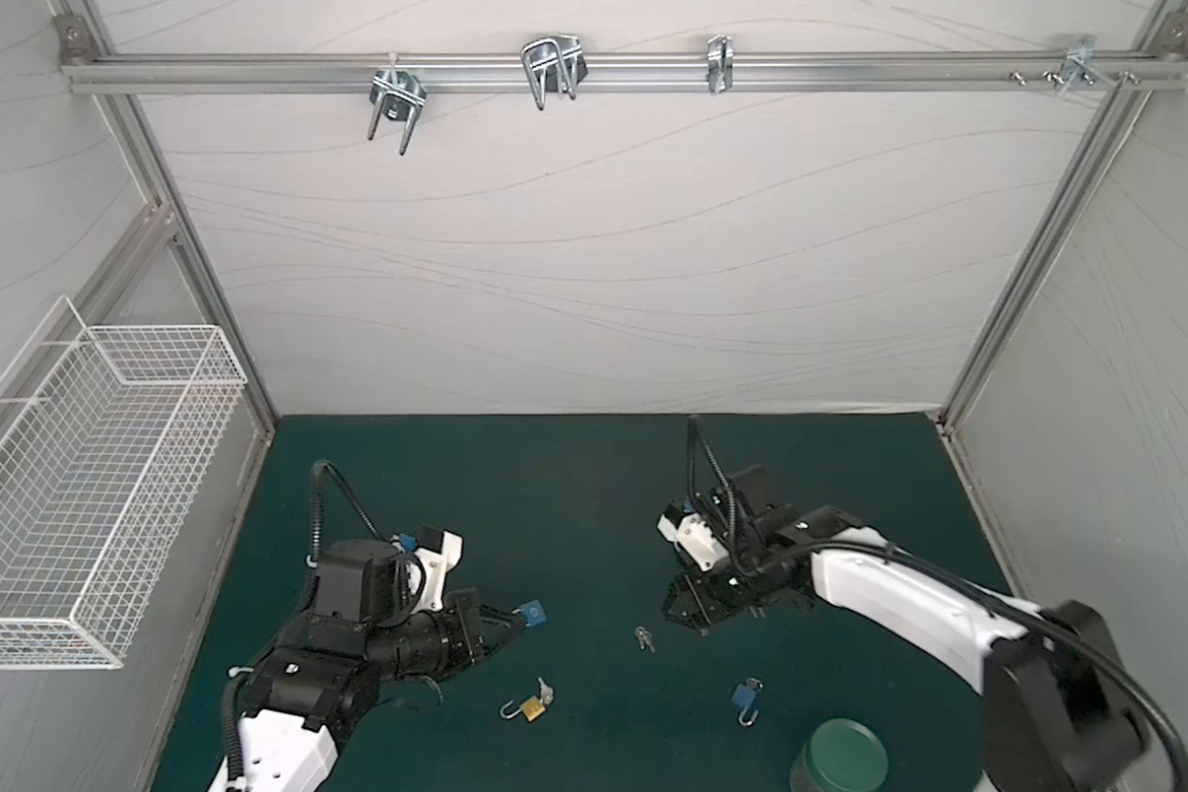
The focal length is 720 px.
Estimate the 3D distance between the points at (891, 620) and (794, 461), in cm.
64.9
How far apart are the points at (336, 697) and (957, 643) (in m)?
0.45
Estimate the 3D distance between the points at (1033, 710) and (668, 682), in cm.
51.0
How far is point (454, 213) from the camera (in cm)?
97.5
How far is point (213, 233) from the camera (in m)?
1.00
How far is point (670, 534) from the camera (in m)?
0.85
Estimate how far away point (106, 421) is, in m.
0.80
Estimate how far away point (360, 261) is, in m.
1.04
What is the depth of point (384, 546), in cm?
63.5
